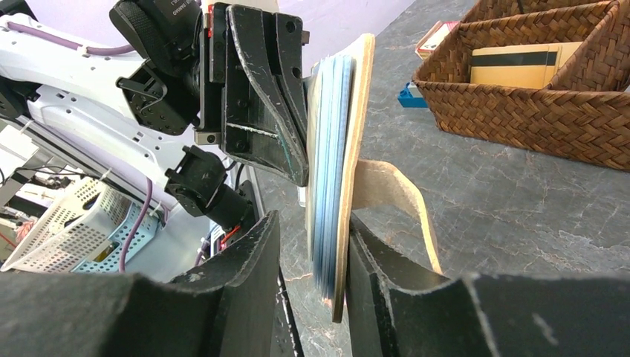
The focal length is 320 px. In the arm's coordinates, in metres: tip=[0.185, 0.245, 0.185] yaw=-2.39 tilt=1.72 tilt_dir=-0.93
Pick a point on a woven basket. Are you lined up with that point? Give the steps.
Woven basket: at (570, 124)
Spot straight below the gripper: (450, 345)
Offset right in the picture: about 0.149 m
Offset up in the picture: about 0.105 m
Picture right, in the arm's axes = (cos(yaw), sin(yaw)) = (cos(-2.39), sin(-2.39)) = (-0.731, -0.683)
Picture up, in the arm's axes = (-sin(yaw), cos(yaw)) = (0.683, -0.731)
Move = offset right * picture right + offset up * picture up = 0.149 * (-0.731, -0.683) + 0.105 * (0.683, -0.731) = (-0.037, -0.179) m
Target = tip + move = (0.185, 0.245) + (-0.037, -0.179) = (0.148, 0.066) m
Length of the move = sqrt((-0.037)^2 + (-0.179)^2) = 0.183 m
Lined up (within 0.02 m)? 0.183 >= 0.02, so no
